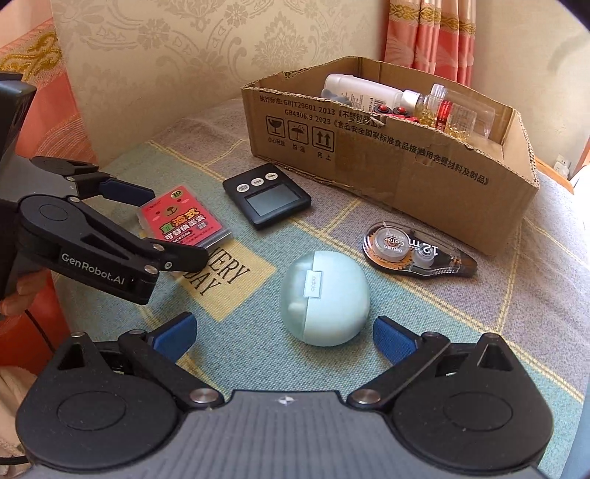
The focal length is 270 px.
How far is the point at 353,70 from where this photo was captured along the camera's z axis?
33.3cm

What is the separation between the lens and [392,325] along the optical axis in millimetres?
114

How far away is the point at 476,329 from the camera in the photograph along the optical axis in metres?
0.141

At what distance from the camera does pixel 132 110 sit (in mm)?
289

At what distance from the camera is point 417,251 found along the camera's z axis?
0.171 meters

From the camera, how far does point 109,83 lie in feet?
0.788

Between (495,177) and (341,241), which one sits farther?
(341,241)

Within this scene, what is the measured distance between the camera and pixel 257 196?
0.218 m

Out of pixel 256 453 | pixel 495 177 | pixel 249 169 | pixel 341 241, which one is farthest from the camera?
pixel 249 169

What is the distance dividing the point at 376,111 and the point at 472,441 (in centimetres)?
27.8

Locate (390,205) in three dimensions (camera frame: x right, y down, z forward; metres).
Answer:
(0.083, -0.038, 0.205)

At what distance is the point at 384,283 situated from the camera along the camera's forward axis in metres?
0.171

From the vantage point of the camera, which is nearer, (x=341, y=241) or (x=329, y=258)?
(x=329, y=258)

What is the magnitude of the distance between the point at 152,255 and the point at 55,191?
0.259ft

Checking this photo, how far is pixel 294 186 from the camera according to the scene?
22.3cm

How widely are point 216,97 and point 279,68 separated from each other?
0.518 ft

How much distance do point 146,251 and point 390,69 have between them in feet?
1.299

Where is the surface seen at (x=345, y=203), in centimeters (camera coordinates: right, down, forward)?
(5.0, -4.1, 22.0)

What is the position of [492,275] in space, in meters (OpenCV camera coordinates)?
(0.158, 0.017, 0.165)

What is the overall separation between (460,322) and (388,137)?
132mm

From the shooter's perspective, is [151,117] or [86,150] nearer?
[86,150]

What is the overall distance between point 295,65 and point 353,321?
1.764 ft

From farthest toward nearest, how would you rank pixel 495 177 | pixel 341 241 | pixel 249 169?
pixel 249 169 → pixel 341 241 → pixel 495 177
